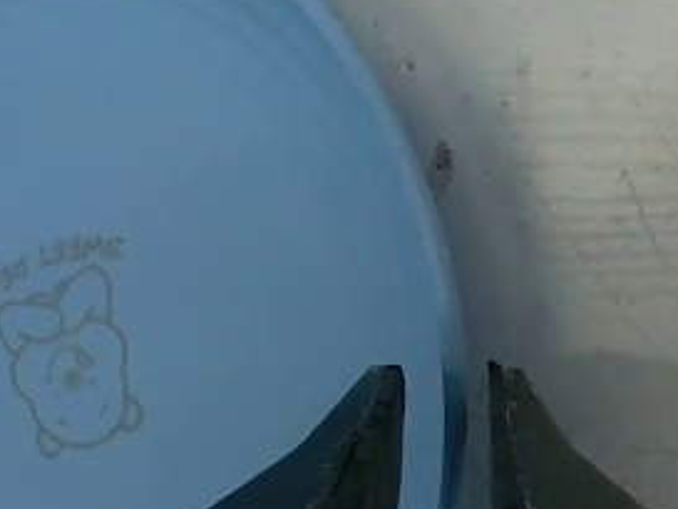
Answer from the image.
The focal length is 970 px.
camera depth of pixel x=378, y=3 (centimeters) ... 18.1
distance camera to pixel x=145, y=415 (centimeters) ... 19.9
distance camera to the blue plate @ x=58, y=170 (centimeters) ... 20.7
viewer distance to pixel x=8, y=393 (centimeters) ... 21.6
